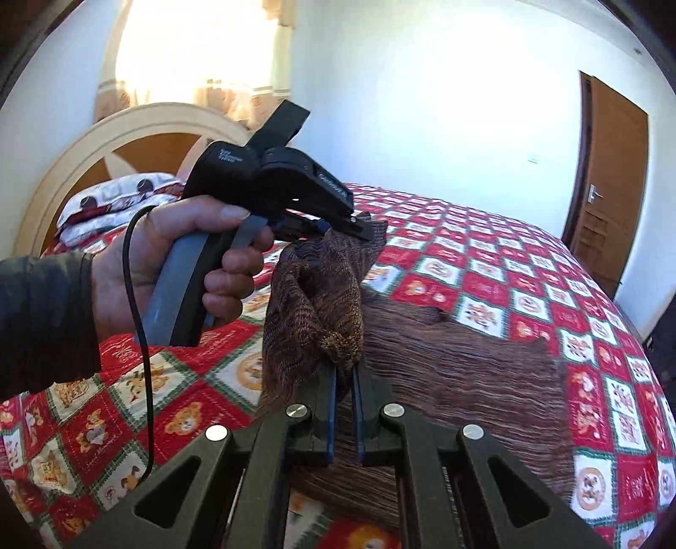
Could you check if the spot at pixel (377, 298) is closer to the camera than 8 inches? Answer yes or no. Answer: No.
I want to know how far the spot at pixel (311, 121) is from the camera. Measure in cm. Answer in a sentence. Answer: The camera is separated from the spot at pixel (311, 121) by 211.6 centimeters.
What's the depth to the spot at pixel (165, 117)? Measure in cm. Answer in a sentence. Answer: Measured from the camera, the spot at pixel (165, 117) is 91.0 centimeters away.
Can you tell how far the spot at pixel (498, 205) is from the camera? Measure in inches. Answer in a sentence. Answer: From where the picture was taken, the spot at pixel (498, 205) is about 70.2 inches away.
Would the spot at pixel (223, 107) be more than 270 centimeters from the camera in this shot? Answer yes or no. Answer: No.
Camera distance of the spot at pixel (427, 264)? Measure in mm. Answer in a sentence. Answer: The spot at pixel (427, 264) is at a depth of 460 millimeters.
